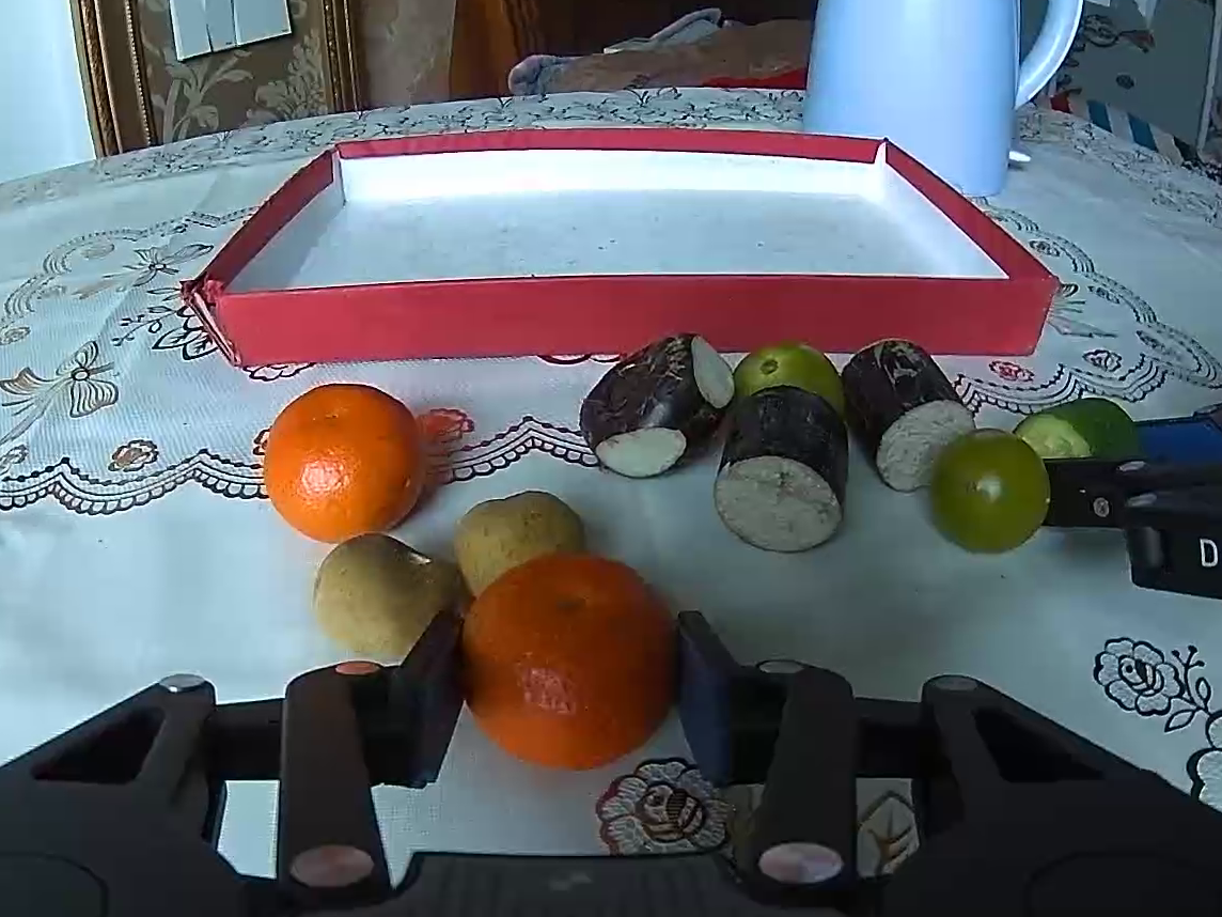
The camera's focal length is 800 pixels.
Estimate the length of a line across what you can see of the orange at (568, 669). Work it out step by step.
Physical span ~ 3.9 cm
Endpoints: (568, 553), (568, 767)
Apparent span = 767 - 553 = 214 px
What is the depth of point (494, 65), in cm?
122.0
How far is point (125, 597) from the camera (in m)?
0.188
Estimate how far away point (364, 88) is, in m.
1.167
